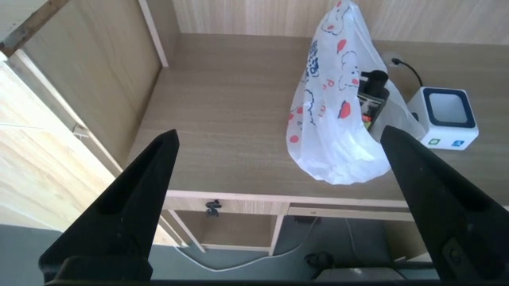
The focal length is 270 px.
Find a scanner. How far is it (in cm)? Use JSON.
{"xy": [447, 117], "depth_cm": 50.0}
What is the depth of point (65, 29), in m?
0.365
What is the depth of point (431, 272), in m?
1.051
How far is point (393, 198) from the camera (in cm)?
46.5
